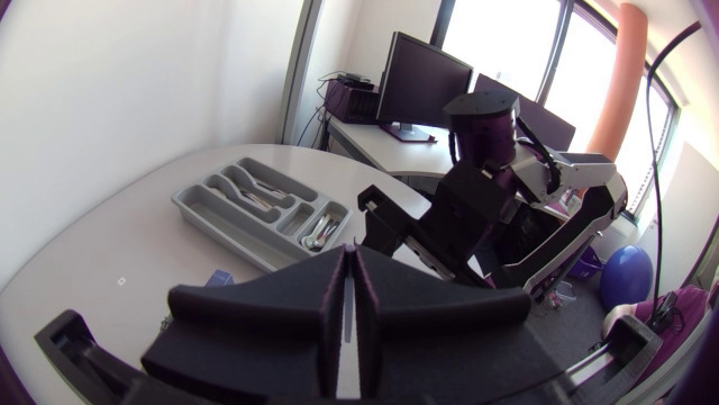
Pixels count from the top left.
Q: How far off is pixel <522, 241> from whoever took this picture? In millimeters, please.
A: 1585 millimeters
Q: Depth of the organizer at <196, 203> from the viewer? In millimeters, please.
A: 547 millimeters
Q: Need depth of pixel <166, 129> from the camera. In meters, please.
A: 0.631 meters
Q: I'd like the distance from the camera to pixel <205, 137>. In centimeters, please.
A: 83.0 centimeters
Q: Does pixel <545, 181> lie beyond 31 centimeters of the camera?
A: Nope
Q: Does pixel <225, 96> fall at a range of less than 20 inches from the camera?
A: Nope
